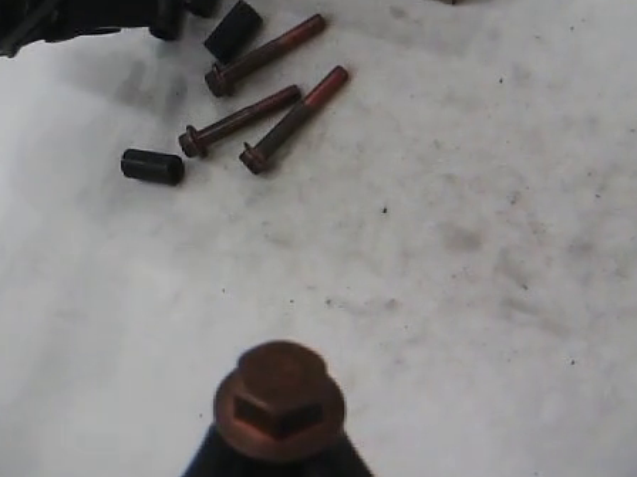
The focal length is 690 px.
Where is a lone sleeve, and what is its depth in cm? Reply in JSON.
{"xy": [151, 168], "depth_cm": 39.9}
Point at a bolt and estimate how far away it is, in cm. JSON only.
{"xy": [280, 399], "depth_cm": 10.1}
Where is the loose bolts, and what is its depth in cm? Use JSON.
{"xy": [250, 119], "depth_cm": 39.1}
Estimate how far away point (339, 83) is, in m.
0.37
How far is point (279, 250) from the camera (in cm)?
37.4
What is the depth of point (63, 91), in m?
0.46
